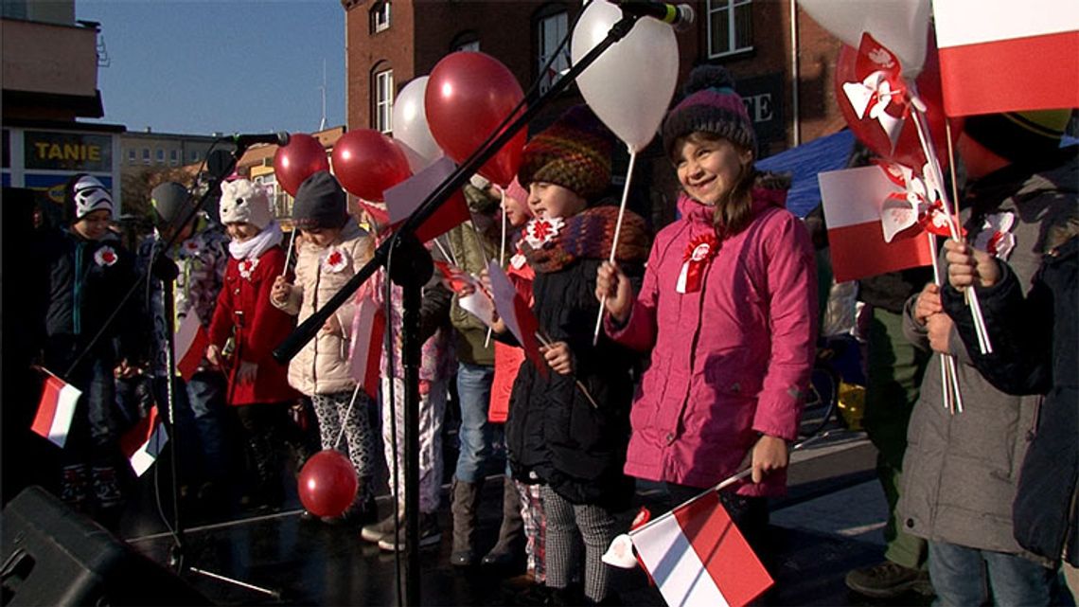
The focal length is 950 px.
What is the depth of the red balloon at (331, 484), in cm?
332.2
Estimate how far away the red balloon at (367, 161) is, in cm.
360.2
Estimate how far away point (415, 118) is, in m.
3.90
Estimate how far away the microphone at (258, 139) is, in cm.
359.6
